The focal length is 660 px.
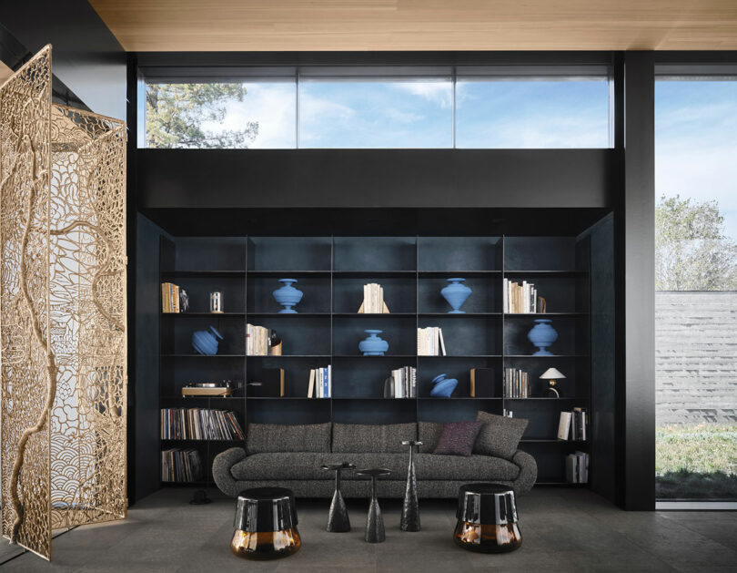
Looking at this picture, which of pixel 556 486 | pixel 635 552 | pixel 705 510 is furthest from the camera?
pixel 556 486

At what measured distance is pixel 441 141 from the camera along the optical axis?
6.29 metres

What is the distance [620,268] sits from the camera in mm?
6078

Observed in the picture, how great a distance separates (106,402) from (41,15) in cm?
312

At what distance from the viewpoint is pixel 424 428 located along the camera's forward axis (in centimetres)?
660

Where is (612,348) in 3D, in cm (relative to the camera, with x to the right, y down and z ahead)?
(232, 59, 625)

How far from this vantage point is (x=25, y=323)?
463 centimetres

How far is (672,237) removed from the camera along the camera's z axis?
6.21 meters

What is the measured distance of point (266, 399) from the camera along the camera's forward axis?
7320 mm

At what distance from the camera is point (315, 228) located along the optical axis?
6953mm

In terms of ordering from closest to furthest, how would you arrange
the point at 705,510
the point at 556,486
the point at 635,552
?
the point at 635,552 → the point at 705,510 → the point at 556,486

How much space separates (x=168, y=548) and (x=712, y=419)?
488 centimetres

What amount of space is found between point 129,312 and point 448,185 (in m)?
3.23

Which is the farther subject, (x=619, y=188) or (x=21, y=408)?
(x=619, y=188)

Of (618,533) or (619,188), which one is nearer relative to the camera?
(618,533)

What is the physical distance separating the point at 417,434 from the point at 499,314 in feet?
5.14

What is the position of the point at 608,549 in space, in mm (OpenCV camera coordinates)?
(1724, 1890, 4734)

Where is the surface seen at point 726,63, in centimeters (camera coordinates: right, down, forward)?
(336, -209, 618)

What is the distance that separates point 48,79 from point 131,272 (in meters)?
2.30

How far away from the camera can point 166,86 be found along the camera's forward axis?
21.1ft

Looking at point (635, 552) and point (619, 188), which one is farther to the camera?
point (619, 188)

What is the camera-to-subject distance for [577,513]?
586cm

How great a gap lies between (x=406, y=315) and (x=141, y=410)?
2.89 m
